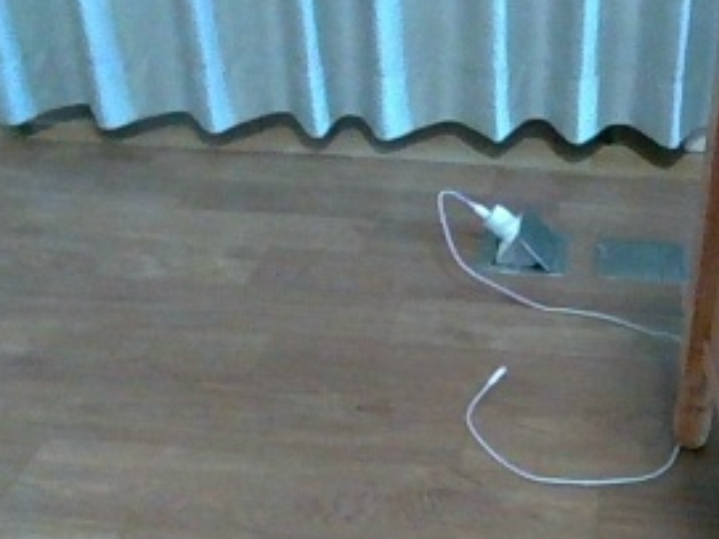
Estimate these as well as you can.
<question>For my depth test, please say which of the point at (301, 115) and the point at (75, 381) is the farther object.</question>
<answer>The point at (301, 115).</answer>
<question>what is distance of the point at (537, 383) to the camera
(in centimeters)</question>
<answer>111 centimetres.</answer>
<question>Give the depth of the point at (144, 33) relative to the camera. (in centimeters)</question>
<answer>172 centimetres.</answer>
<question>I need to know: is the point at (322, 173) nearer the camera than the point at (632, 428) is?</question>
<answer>No.</answer>
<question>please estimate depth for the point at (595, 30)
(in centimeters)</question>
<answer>155 centimetres.</answer>
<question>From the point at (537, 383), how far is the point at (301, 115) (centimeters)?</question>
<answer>74 centimetres.</answer>
